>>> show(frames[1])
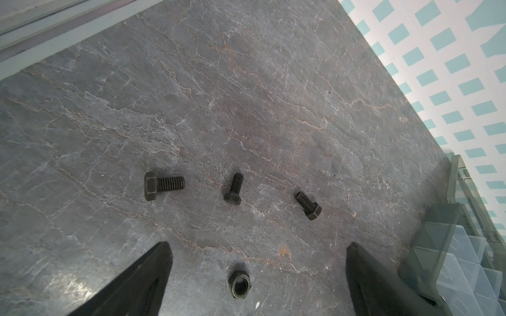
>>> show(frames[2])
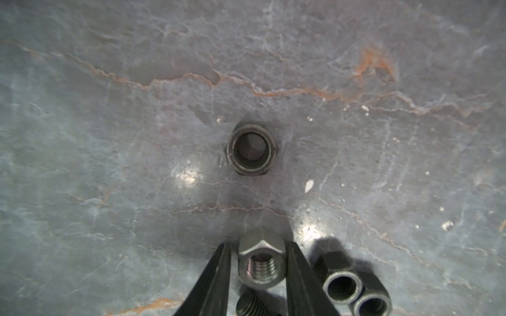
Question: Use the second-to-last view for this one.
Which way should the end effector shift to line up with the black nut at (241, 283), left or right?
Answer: left

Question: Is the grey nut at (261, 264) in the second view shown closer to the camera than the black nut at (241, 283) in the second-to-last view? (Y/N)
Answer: Y

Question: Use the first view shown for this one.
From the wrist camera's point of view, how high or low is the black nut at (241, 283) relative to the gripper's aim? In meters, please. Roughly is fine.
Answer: down by 0.11 m

